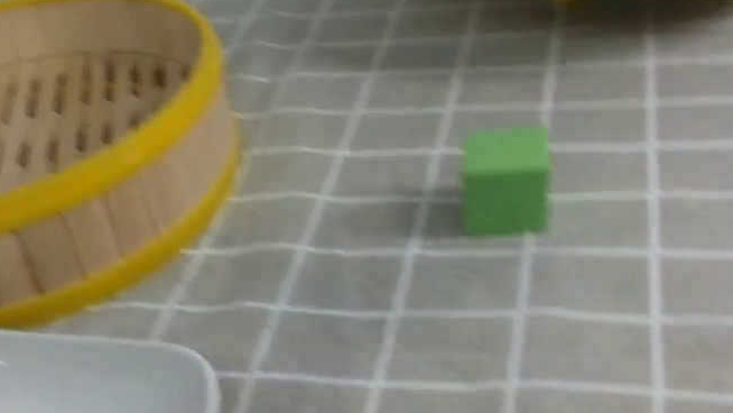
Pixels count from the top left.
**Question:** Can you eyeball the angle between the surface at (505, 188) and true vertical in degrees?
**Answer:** 1

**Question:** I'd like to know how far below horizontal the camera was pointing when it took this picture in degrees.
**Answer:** 35

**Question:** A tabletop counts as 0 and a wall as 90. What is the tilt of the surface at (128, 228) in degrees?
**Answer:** 88

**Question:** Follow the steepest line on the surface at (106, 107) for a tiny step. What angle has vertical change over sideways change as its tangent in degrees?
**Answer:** 5

